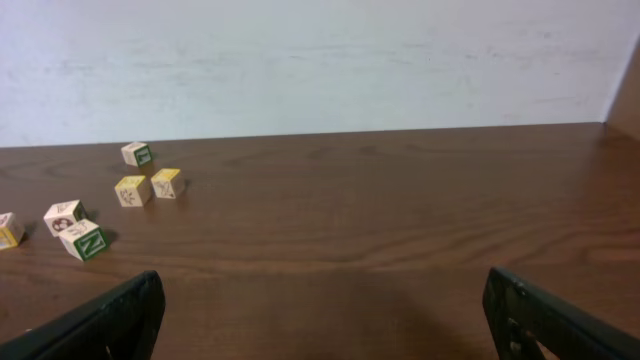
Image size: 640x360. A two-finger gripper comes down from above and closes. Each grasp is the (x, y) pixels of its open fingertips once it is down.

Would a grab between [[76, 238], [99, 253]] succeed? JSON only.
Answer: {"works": true}

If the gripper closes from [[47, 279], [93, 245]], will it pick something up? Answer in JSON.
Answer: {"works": false, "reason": "finger_hits_object"}

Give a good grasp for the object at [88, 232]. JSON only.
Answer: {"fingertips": [[66, 263], [107, 232]]}

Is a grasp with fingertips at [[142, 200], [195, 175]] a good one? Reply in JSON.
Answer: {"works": false, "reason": "blocked"}

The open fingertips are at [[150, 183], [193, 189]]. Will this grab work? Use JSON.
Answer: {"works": true}

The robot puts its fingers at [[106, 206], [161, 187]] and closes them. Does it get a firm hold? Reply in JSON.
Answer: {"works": false, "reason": "blocked"}

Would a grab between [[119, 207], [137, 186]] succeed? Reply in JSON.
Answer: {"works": true}

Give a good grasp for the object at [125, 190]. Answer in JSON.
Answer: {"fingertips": [[105, 199], [162, 197]]}

